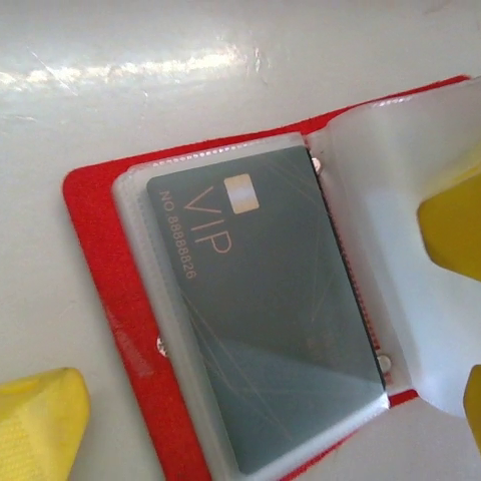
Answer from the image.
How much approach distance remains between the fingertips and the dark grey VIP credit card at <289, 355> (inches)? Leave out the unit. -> 0.8
